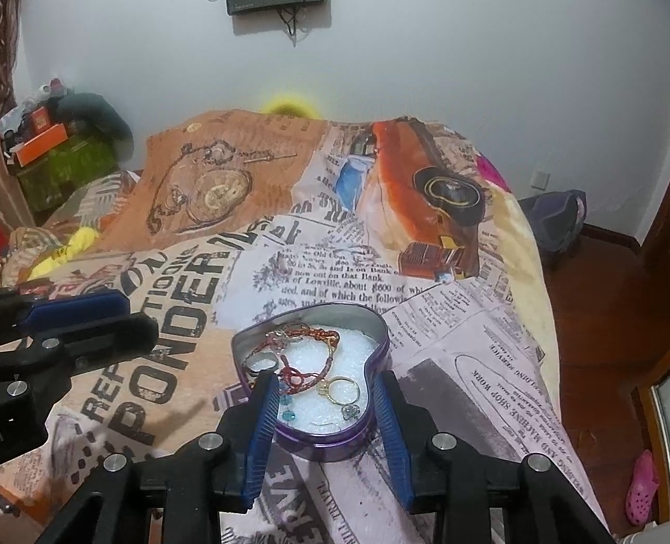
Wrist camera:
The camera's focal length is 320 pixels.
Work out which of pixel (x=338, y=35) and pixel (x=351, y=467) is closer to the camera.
pixel (x=351, y=467)
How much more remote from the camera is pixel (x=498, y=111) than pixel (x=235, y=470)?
~1.087 m
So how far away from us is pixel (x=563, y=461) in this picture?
~0.128 m
